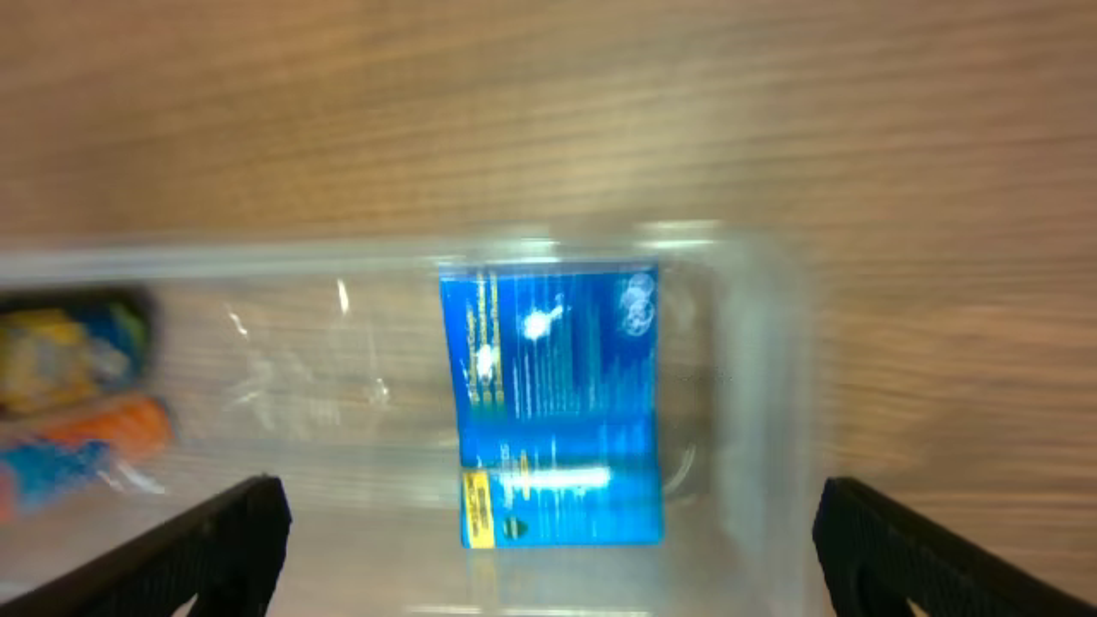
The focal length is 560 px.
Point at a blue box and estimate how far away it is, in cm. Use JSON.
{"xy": [551, 326], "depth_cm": 20.6}
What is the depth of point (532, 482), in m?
0.212
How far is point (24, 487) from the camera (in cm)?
23.2
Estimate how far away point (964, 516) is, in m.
0.238
